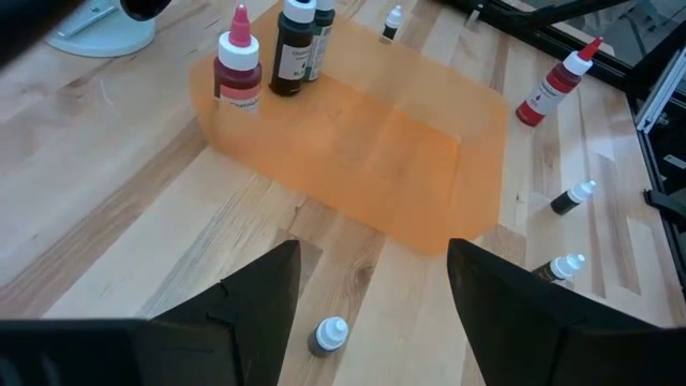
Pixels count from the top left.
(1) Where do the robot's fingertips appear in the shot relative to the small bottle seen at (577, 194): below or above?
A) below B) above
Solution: A
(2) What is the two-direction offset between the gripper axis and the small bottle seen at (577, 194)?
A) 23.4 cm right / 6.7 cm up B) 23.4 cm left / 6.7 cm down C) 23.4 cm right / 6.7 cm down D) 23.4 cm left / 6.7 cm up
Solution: C
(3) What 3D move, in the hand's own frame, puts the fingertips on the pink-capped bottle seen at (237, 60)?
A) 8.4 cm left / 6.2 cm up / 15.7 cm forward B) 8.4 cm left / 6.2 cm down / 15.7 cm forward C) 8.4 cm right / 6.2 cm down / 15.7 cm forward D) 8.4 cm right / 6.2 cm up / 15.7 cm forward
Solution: A
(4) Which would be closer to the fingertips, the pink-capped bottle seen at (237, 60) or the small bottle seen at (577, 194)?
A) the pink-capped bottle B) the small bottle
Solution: A
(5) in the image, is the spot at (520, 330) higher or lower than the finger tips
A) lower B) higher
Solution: A
